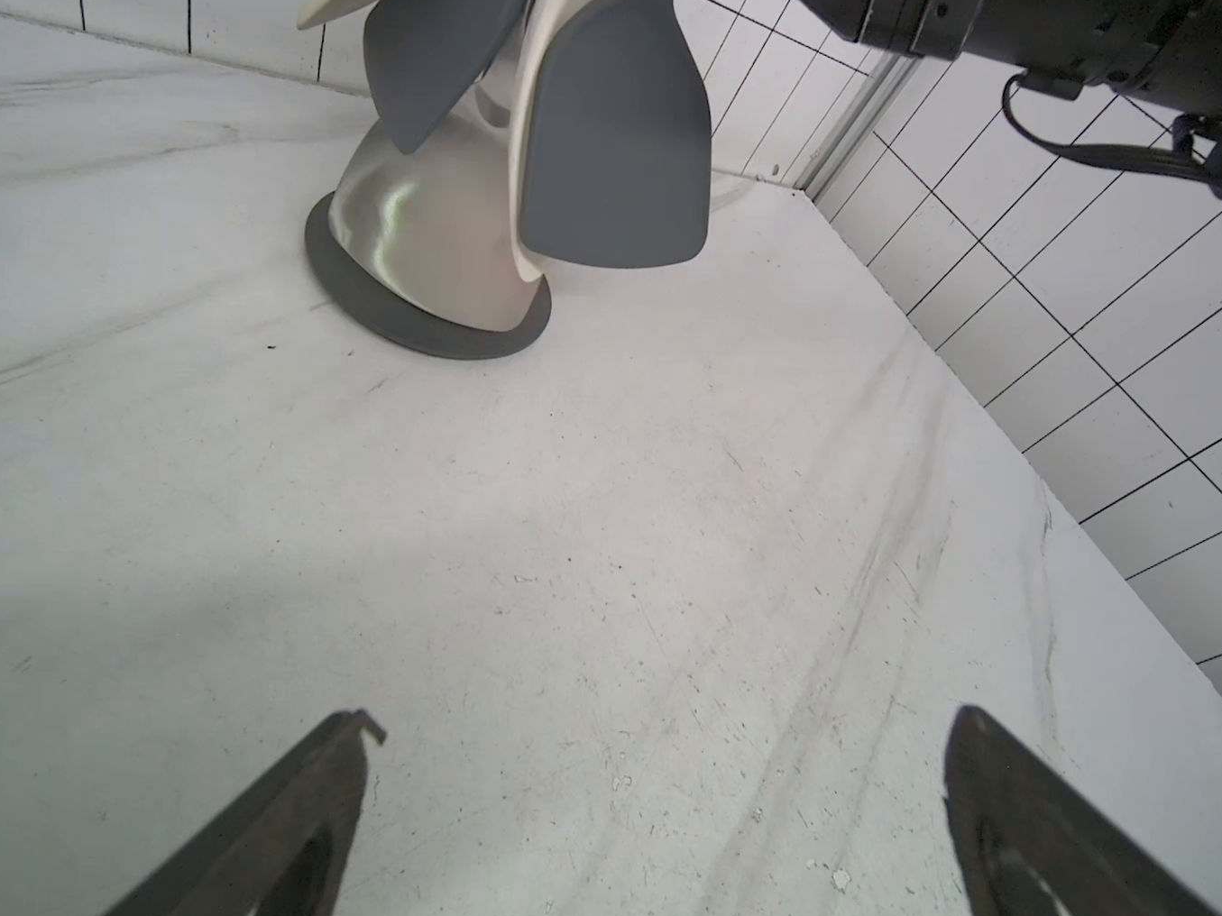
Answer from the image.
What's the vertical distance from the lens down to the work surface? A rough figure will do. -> The camera is at 0.24 m.
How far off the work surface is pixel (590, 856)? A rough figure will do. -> It's 0.00 m up.
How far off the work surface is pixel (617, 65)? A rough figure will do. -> Its height is 0.16 m.
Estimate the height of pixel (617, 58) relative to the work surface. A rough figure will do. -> Its height is 0.16 m.
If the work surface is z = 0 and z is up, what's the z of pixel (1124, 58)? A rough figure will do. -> Its height is 0.25 m.
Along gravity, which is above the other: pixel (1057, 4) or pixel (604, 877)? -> It's pixel (1057, 4).
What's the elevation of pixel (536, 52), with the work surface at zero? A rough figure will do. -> It's 0.15 m up.
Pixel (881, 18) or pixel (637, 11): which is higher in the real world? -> Pixel (881, 18) is higher.
